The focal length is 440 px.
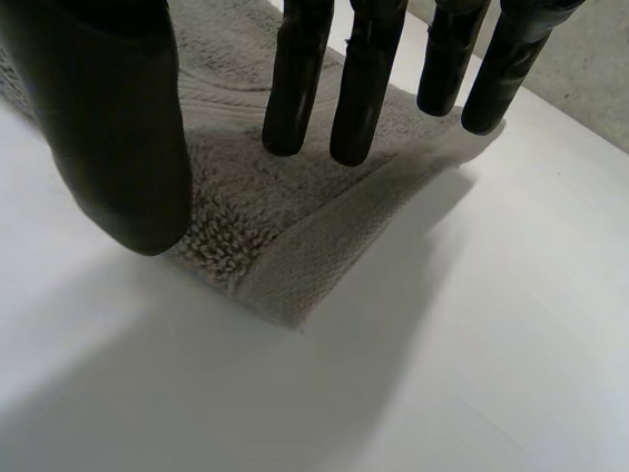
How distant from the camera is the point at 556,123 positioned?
1.678 ft

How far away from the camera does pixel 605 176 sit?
45.6cm

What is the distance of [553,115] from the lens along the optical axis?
1.738 ft

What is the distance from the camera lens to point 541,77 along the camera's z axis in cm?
56.4

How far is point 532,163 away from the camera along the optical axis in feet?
1.33

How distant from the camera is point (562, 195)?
38.7 centimetres

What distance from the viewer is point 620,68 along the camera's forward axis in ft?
1.70

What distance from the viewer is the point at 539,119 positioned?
498 millimetres

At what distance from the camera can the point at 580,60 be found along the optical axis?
1.757 feet
